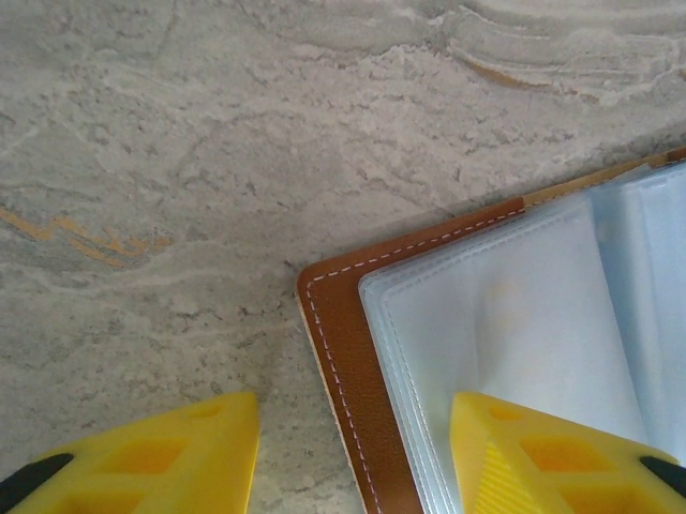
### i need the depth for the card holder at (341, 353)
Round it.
Somewhere near 0.09 m.

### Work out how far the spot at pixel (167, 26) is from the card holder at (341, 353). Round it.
~0.07 m

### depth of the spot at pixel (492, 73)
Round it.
Somewhere near 0.10 m.

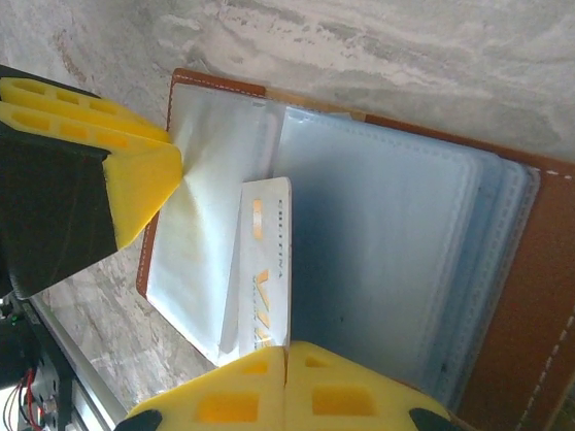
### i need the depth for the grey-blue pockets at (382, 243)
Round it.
Somewhere near 0.09 m.

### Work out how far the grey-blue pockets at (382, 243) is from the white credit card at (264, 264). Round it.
~0.03 m

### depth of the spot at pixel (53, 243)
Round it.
Somewhere near 0.12 m.

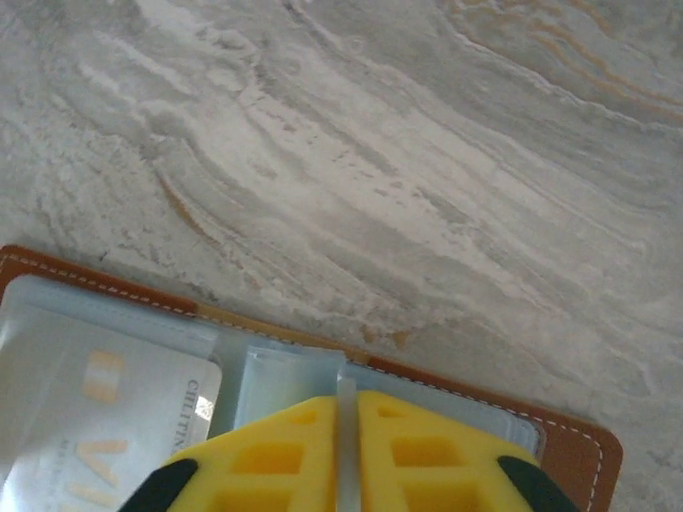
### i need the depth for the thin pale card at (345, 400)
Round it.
Somewhere near 0.09 m.

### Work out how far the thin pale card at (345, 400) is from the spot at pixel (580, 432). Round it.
~0.05 m

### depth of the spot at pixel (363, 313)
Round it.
Somewhere near 0.10 m.

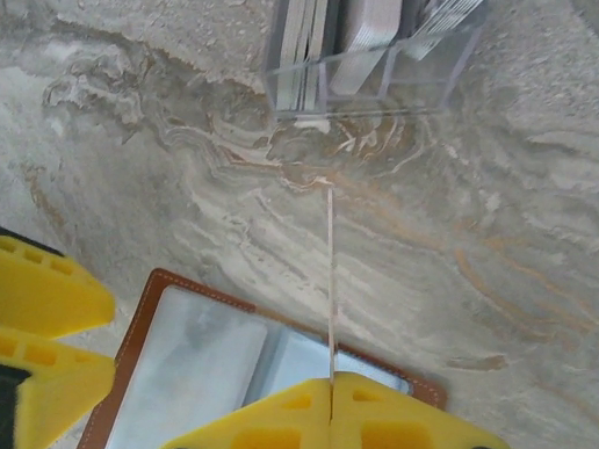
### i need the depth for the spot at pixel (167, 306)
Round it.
Somewhere near 0.23 m.

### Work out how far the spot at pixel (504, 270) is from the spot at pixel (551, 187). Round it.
~0.04 m

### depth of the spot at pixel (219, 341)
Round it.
Somewhere near 0.22 m.

